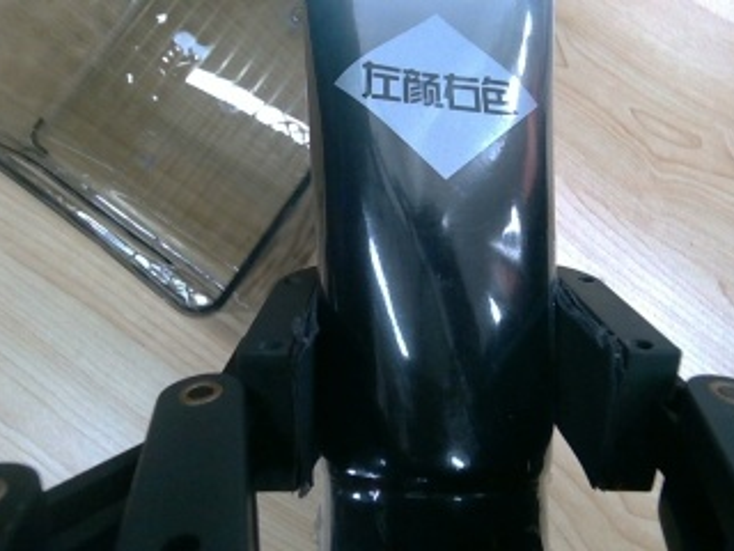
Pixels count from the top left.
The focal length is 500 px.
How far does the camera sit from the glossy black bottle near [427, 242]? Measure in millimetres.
73mm
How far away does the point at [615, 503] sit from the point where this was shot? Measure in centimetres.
21.7cm
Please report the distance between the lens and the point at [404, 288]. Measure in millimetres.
74mm
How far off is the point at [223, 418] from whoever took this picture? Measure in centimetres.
6.2cm
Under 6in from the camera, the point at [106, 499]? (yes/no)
yes
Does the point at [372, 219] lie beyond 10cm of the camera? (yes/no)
no
